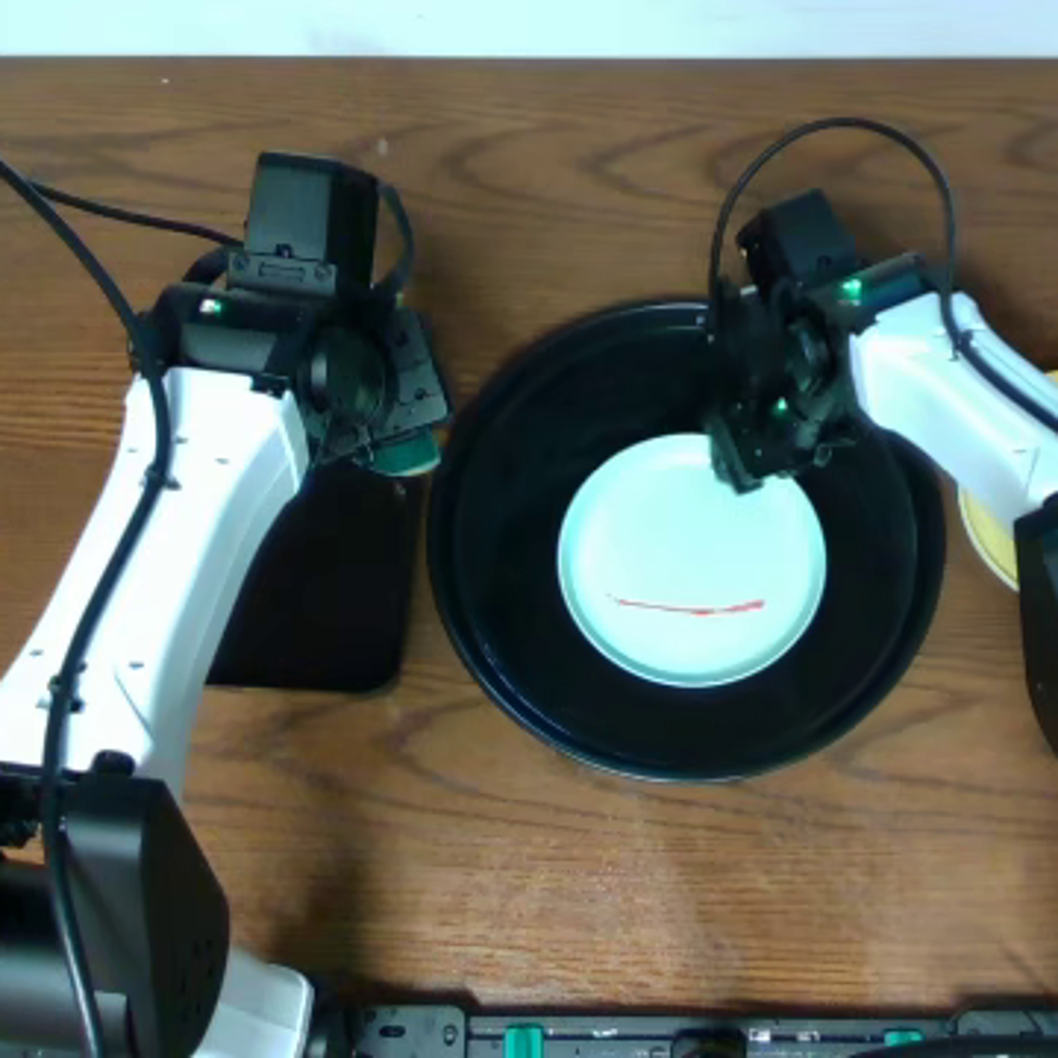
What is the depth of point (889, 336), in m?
0.656
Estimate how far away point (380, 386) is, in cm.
70.0
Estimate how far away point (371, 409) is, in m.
0.700
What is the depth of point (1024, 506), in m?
0.557
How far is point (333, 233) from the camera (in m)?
0.625
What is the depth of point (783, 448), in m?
0.858
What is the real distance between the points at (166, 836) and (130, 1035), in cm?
7.7
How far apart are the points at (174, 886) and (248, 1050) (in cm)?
21.8
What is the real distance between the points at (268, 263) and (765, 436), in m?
0.359
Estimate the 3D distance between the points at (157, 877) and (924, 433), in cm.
40.2
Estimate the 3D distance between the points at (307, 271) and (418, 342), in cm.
12.7
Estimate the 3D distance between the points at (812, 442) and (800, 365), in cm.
12.7
